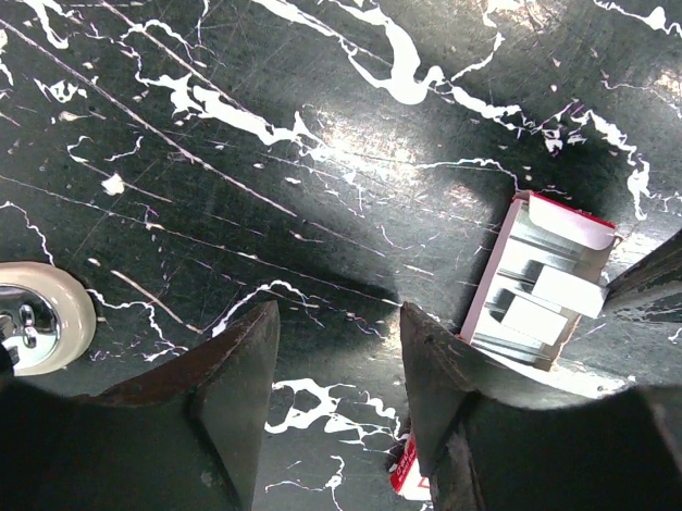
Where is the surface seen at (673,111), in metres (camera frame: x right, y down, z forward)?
(0.125, -0.054, 0.157)

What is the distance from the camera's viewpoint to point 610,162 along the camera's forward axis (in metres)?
0.16

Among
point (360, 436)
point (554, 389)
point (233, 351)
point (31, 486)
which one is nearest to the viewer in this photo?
point (31, 486)

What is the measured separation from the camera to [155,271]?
0.14 meters

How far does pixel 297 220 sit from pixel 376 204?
0.03 meters

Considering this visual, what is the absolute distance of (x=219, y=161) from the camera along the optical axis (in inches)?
5.44

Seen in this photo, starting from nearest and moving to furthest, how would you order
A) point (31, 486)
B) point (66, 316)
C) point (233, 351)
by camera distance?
point (31, 486) < point (233, 351) < point (66, 316)

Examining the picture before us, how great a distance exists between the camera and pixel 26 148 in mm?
129

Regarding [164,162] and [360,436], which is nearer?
[164,162]

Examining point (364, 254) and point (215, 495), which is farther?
point (364, 254)

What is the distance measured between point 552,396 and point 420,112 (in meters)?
0.10

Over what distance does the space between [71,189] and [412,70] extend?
0.383 feet

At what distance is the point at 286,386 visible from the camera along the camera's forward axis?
0.16 metres

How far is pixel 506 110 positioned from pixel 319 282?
0.293ft

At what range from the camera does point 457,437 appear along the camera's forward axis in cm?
8.0

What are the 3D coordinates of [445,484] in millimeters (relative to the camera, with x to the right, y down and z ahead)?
(22, 49, 90)

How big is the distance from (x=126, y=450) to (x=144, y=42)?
0.395 feet

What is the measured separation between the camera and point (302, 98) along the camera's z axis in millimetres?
137

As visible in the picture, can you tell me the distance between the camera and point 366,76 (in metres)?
0.14

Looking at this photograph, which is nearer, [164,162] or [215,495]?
[215,495]

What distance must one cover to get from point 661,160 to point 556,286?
0.215 ft

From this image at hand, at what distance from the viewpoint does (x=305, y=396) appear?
16.3 centimetres

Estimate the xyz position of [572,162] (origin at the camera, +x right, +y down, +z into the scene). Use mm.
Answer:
(86, -35, 156)
